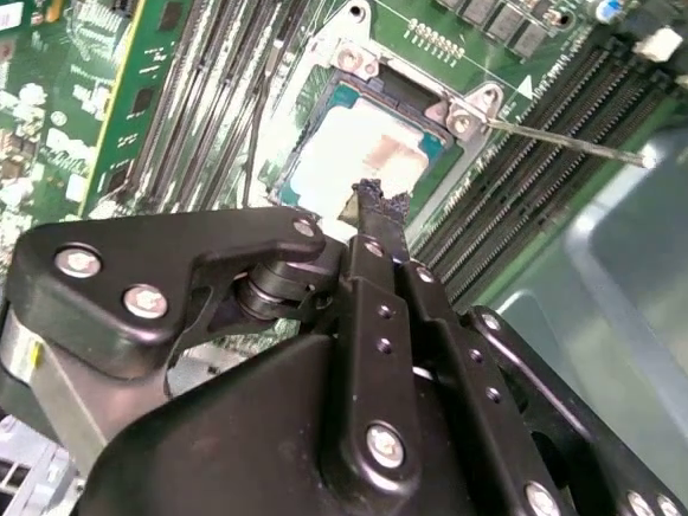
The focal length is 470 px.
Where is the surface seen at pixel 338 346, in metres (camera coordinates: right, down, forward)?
(-0.001, 0.016, 0.084)

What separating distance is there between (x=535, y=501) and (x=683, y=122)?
165 millimetres

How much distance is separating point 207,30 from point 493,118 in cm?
10.6

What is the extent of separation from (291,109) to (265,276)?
8.8 cm

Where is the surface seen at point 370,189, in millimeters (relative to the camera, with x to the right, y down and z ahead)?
(9, -23, 159)

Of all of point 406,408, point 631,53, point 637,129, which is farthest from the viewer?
point 637,129

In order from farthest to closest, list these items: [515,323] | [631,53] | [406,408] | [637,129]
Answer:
[515,323]
[637,129]
[631,53]
[406,408]

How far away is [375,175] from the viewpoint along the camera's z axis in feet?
0.591

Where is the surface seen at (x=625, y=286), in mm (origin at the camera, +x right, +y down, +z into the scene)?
(99, 10, 166)

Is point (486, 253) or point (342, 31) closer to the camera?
point (342, 31)

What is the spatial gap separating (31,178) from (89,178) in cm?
5.8

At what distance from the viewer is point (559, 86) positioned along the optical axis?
167mm

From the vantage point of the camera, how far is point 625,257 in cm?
17.2

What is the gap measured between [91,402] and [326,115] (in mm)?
129

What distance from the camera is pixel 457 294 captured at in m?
0.221

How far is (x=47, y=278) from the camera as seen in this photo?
0.210 feet

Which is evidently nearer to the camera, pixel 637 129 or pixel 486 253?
pixel 637 129

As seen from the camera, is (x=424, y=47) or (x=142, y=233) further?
(x=424, y=47)

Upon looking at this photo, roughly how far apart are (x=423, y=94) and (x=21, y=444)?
0.259 meters

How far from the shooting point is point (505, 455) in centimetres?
7.2

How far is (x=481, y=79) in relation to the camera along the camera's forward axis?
167mm

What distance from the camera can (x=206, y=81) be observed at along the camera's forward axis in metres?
0.165

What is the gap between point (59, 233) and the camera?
0.072 meters
